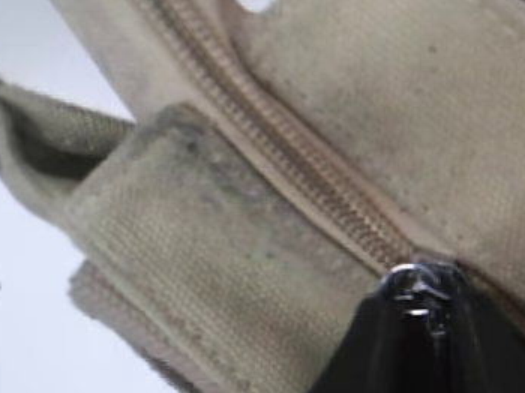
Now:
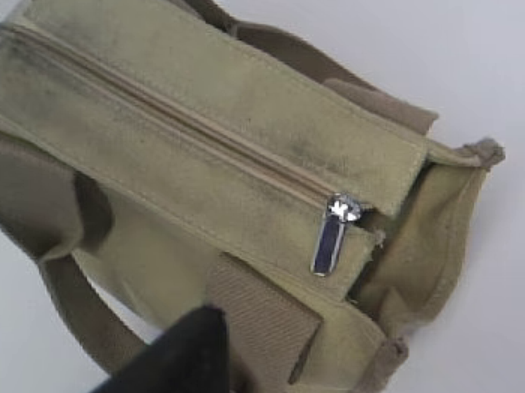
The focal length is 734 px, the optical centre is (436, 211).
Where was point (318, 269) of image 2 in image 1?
out of view
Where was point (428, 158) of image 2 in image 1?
out of view
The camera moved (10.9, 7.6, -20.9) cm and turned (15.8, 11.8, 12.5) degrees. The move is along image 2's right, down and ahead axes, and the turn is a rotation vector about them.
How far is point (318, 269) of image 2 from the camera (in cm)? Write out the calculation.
Match in image 1: out of view, so can't triangulate
Estimated depth ≈ 30.7 cm
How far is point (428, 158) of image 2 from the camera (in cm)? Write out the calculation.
Match in image 1: out of view, so can't triangulate
Estimated depth ≈ 31.6 cm
